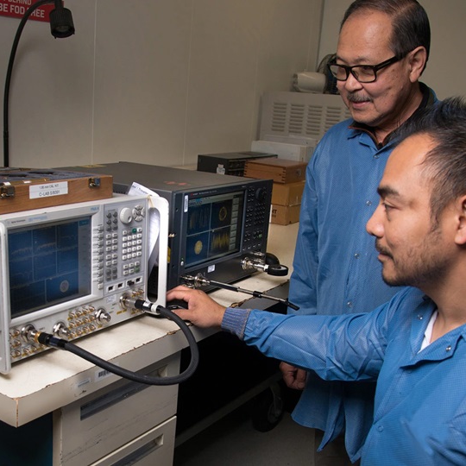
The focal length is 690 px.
Query: Where along the depth axis is the older man's eyeglasses, counting from the camera? [metres] A rough figure will do.
Result: Estimated at 1.4 m.
Query: Report the point-to-point distance between the older man's eyeglasses at x=361, y=70 and the blue collared shirt at x=345, y=264. [metres] A rough figure will do.
Result: About 0.4 m, straight-line.
Query: The blue collared shirt at x=345, y=264 — depth? [metres] A rough figure will do.
Result: Roughly 1.4 m.
